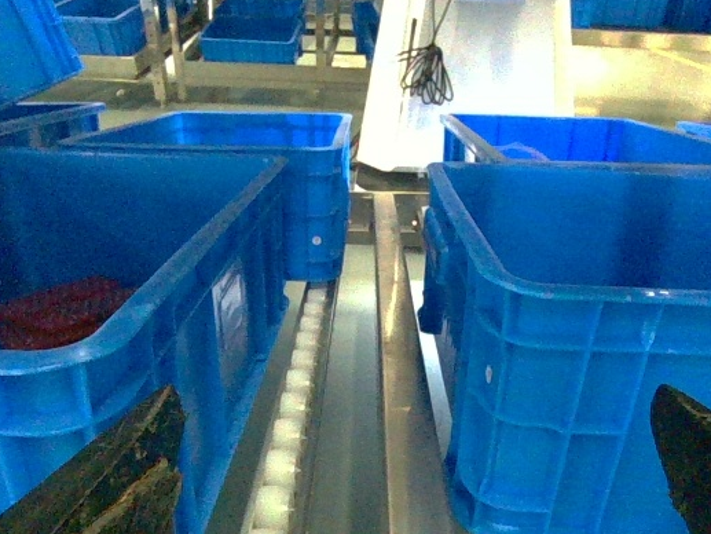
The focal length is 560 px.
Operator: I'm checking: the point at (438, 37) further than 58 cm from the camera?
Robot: Yes.
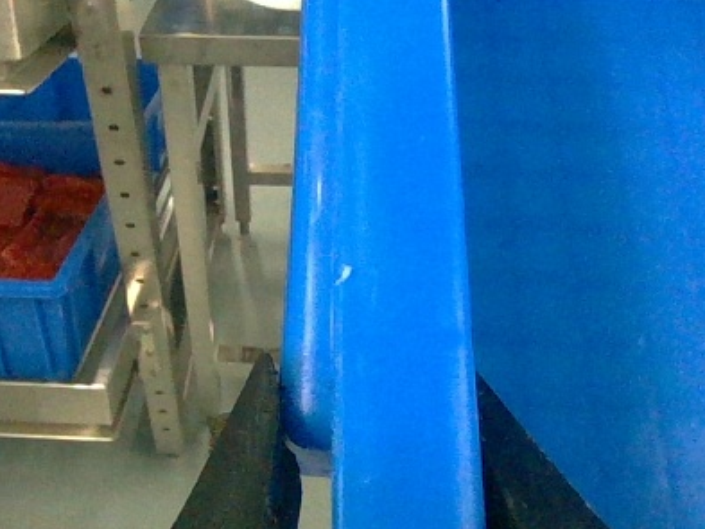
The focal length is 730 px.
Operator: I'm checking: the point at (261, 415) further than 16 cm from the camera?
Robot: No.
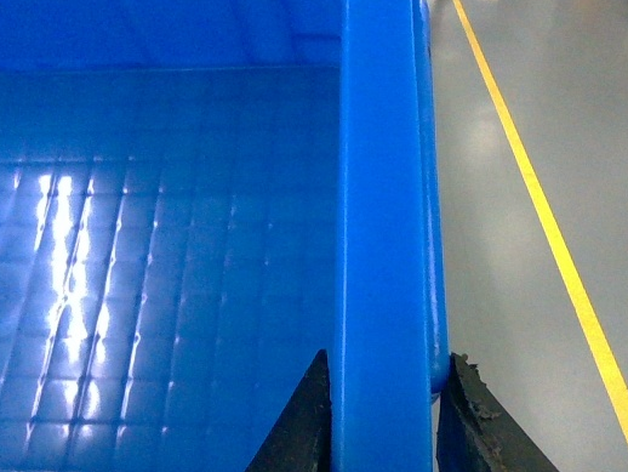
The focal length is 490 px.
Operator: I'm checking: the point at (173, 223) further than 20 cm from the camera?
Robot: Yes.
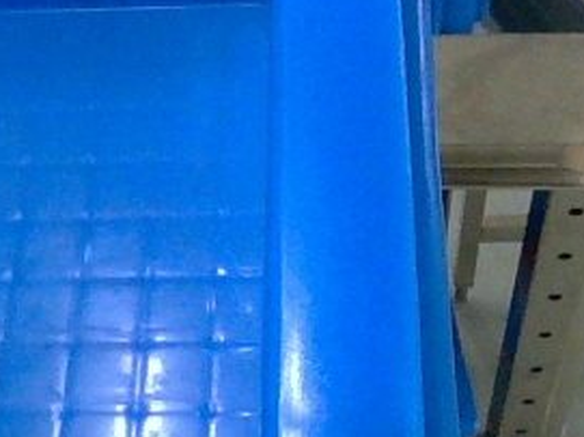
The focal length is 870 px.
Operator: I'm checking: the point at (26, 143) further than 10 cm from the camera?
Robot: Yes.
